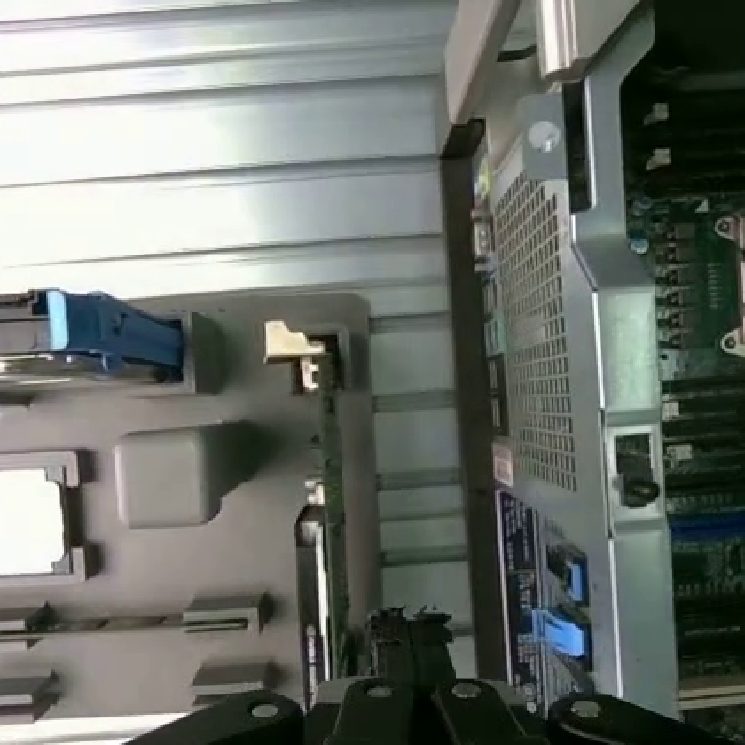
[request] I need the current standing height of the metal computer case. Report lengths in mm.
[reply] ~165 millimetres.
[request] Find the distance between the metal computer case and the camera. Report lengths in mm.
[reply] ~204 millimetres.
